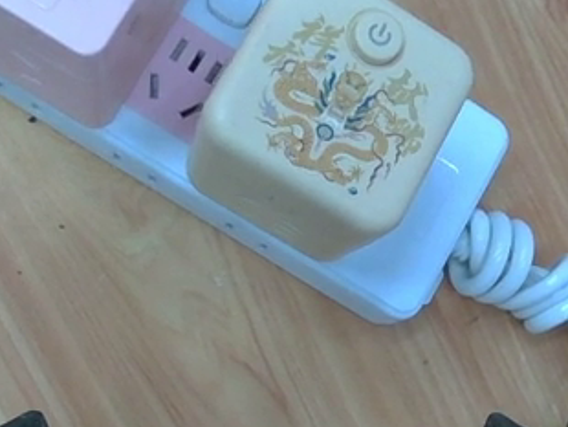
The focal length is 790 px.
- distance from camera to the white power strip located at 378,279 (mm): 256
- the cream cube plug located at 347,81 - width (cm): 5.5
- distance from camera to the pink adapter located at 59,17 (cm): 18.0
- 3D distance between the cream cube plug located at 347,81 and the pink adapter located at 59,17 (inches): 2.7
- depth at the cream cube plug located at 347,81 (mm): 194
